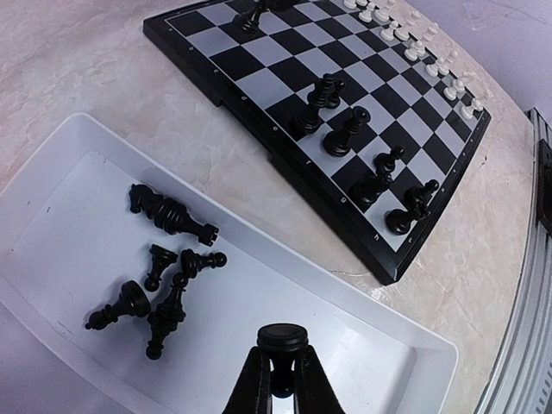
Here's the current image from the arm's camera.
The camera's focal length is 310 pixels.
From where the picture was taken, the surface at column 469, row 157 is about 10 inches away.
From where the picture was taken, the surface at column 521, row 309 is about 9 inches away.
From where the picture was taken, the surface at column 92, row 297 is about 5 inches away.
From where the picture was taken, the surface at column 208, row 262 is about 6 inches away.
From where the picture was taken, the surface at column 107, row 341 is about 5 inches away.
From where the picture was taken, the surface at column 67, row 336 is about 5 inches away.
